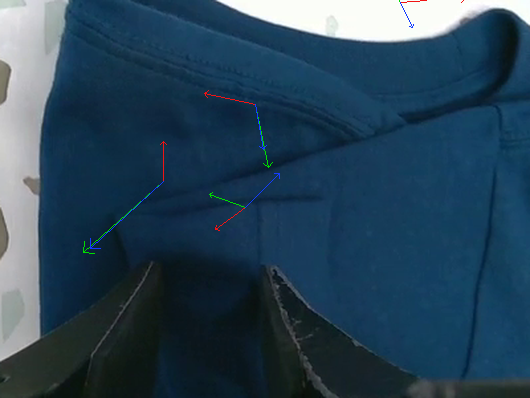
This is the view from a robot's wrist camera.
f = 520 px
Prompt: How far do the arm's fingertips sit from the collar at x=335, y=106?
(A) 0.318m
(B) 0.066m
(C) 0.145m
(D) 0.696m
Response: (B)

